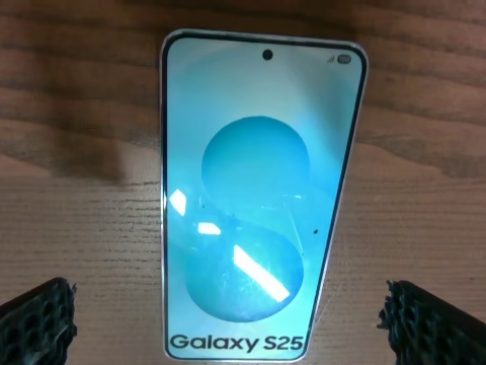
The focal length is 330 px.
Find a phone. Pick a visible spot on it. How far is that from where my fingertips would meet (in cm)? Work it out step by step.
Where the fingertips would meet: pixel (224, 299), depth ≈ 9.5 cm
Phone: pixel (262, 91), depth ≈ 11.1 cm
Forward = object depth - fingertip depth = 11.1 - 9.5 = 1.6 cm
Right of the fingertips ≈ 1.3 cm
Down from the fingertips ≈ -6.5 cm
Total distance = √(forward² + right² + down²) = √(1.6² + 1.3² + (-6.5)²) = 6.8 cm
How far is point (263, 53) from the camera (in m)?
0.107
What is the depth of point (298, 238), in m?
0.135
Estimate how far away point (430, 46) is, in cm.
11.8
